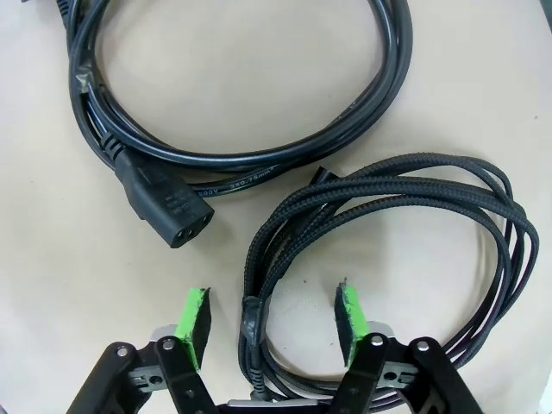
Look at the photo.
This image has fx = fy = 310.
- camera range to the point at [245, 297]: 5.6 inches
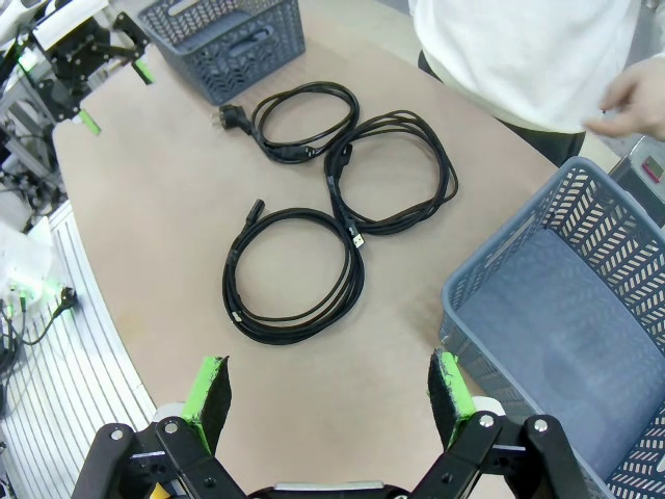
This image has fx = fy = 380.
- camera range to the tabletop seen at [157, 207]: 20.2 inches
